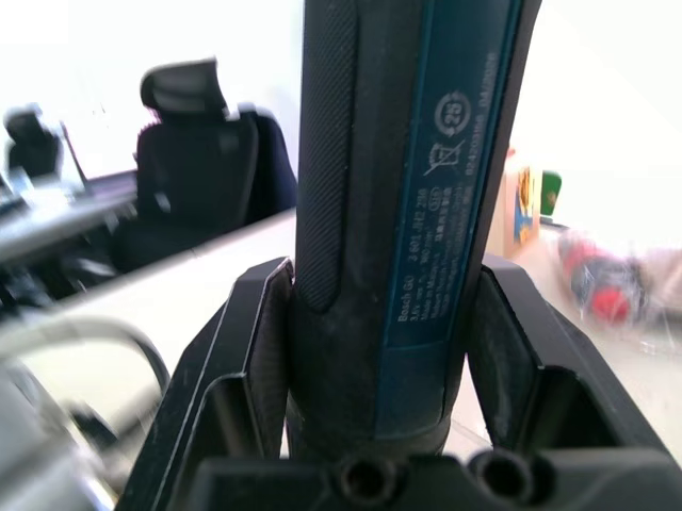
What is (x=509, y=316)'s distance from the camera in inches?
2.61

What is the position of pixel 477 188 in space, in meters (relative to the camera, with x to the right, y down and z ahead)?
(0.020, -0.010, 0.063)

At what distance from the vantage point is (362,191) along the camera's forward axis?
6.2 centimetres

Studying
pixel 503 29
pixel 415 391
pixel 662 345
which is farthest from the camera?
pixel 662 345

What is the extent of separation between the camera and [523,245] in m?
0.591

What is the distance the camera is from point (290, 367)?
8.4 cm

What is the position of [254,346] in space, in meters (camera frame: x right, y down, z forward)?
(-0.013, 0.014, 0.063)

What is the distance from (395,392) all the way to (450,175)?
4.1cm

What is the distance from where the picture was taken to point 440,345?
0.245 feet

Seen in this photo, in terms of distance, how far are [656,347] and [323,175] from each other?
16.48 inches

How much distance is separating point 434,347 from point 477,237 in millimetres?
21

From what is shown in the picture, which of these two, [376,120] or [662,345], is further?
[662,345]

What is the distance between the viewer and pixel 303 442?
8.9 centimetres

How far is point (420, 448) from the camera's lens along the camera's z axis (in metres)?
0.086

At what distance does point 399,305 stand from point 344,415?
0.090 feet

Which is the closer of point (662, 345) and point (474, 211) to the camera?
point (474, 211)

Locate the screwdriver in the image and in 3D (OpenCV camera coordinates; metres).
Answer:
(405, 202), at (0.009, -0.007, 0.061)

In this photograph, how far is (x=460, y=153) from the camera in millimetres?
60
